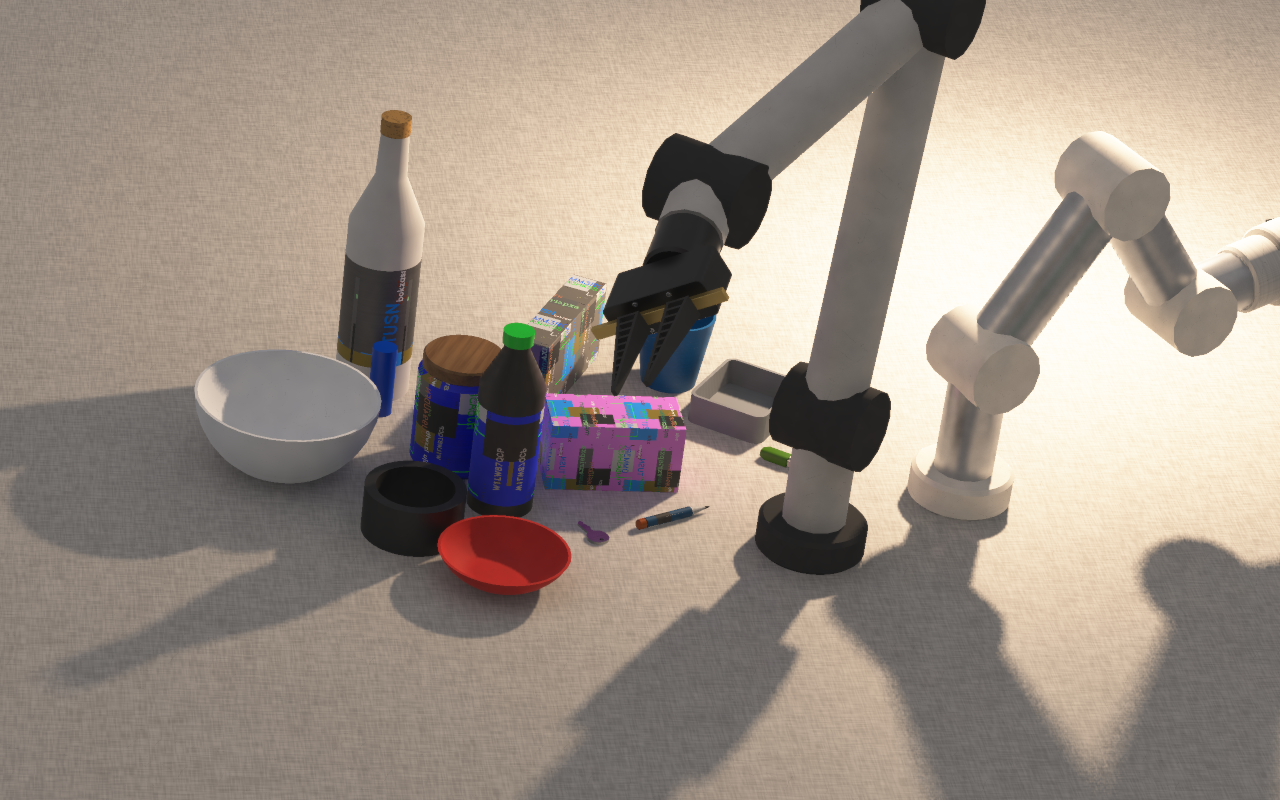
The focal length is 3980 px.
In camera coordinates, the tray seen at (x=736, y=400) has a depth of 13.4 feet.
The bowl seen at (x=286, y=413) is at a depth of 12.9 feet.
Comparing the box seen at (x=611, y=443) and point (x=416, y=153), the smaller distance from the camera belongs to the box seen at (x=611, y=443).
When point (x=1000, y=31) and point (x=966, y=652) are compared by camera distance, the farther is point (x=1000, y=31).
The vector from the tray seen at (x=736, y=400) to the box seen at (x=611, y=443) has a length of 0.8 feet.
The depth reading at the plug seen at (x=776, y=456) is 13.1 feet.
